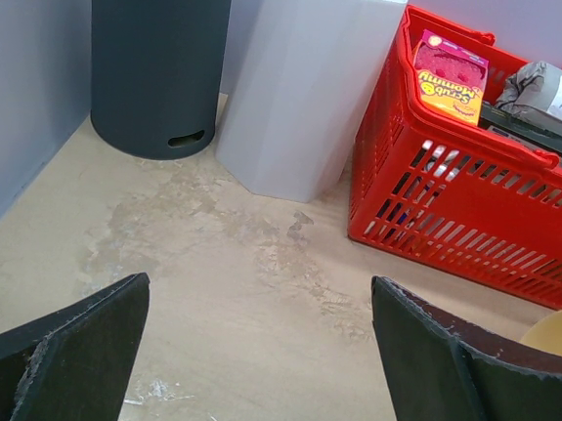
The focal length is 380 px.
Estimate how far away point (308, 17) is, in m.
0.404
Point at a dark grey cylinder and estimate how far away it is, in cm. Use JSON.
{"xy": [157, 33], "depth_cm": 42.8}
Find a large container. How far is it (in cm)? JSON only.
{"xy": [323, 37], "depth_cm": 41.2}
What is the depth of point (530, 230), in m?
0.468
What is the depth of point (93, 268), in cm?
42.4
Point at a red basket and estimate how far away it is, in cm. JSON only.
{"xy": [451, 196], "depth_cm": 45.3}
